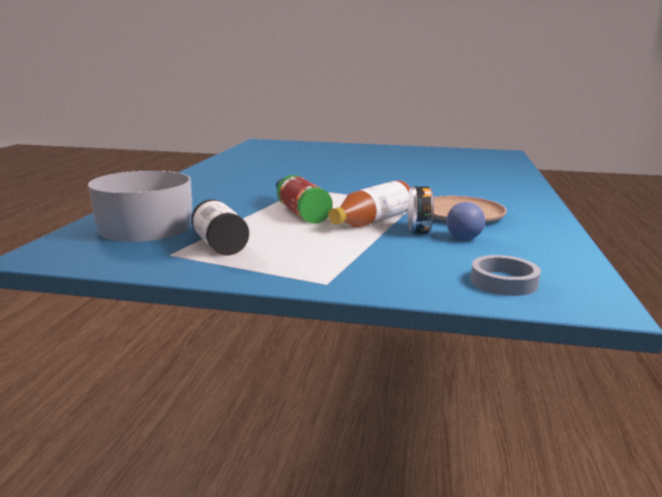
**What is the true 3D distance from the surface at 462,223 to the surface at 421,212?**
7 cm

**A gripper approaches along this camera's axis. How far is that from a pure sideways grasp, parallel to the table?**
20 deg

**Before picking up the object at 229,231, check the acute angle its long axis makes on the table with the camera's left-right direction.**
62 deg

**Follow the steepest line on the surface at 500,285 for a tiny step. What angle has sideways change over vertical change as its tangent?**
0 deg

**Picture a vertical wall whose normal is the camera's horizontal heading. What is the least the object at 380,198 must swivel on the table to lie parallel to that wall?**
47 deg

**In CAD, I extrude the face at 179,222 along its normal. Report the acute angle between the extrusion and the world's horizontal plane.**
6 deg

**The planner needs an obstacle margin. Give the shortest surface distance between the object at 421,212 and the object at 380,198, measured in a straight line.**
3 cm

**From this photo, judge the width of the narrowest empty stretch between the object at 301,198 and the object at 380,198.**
2 cm

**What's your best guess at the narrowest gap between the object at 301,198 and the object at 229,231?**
13 cm

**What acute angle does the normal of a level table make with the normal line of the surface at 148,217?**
87 deg

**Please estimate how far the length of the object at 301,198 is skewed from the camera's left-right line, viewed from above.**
65 deg

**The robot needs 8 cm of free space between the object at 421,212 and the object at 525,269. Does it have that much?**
Yes

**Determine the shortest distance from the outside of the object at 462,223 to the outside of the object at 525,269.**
11 cm

